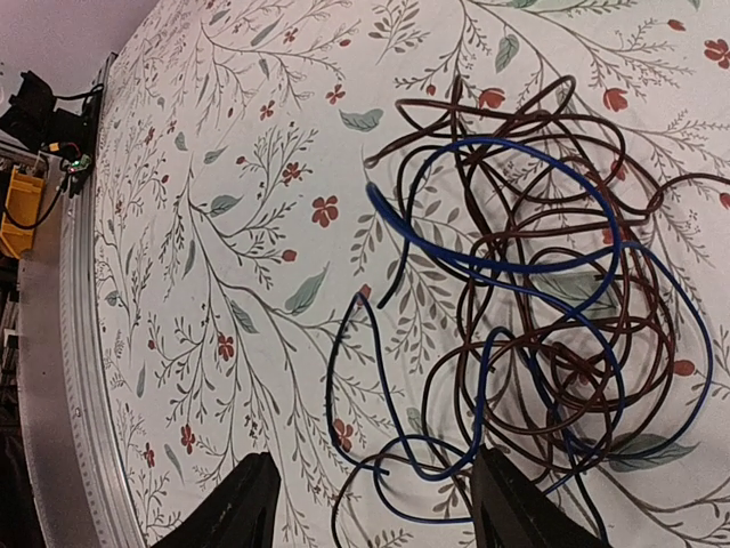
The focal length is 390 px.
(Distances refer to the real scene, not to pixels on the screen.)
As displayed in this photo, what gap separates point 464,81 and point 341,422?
0.162 metres

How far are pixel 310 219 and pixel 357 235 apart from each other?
30 millimetres

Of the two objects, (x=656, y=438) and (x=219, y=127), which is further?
(x=219, y=127)

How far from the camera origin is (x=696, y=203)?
10.2cm

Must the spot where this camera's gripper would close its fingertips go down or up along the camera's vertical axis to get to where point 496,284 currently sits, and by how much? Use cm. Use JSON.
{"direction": "up", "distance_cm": 4.8}

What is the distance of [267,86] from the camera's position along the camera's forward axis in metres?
0.233

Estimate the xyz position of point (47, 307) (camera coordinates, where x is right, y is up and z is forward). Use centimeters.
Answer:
(-47.4, -5.4, 44.2)

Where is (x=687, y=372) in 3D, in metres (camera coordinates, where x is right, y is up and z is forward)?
(0.107, -0.034, 0.096)

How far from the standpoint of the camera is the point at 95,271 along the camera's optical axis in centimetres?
34.2

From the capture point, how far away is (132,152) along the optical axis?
1.117 ft

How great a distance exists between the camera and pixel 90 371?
0.316 meters

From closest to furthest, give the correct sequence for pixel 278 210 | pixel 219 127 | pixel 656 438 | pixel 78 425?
pixel 656 438
pixel 278 210
pixel 219 127
pixel 78 425

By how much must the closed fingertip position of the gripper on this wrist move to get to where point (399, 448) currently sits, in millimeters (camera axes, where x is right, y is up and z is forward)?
(12, -19, 52)

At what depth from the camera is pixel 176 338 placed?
0.776 feet

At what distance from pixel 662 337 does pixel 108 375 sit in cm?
38.5

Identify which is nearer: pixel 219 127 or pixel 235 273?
pixel 235 273

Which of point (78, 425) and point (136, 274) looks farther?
point (78, 425)

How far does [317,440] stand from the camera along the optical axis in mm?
166

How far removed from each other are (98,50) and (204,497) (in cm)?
75.6

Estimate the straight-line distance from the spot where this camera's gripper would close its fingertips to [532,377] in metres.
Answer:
0.065

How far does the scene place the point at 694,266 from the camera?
0.100m

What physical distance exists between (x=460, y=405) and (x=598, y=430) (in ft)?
0.171

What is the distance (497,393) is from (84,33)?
80.9 cm

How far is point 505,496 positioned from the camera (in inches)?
2.78

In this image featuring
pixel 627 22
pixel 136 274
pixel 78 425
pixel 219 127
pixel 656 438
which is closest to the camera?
pixel 656 438

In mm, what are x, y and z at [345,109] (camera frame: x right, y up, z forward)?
(-11, 85, 192)

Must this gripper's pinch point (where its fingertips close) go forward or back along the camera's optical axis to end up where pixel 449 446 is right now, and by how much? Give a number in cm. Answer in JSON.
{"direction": "forward", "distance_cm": 4.1}
